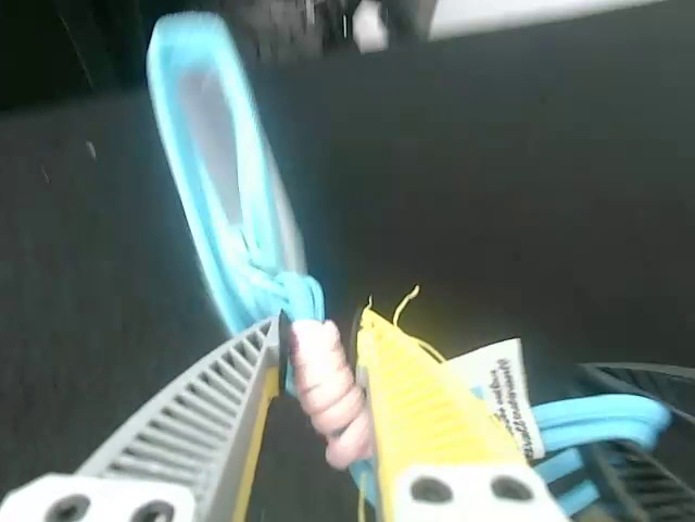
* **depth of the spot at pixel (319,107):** 514 mm
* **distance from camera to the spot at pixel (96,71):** 650 mm
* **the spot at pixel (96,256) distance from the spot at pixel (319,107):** 260 mm
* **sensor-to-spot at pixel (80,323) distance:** 379 mm
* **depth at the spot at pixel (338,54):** 560 mm
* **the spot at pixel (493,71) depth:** 554 mm
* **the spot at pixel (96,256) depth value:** 411 mm
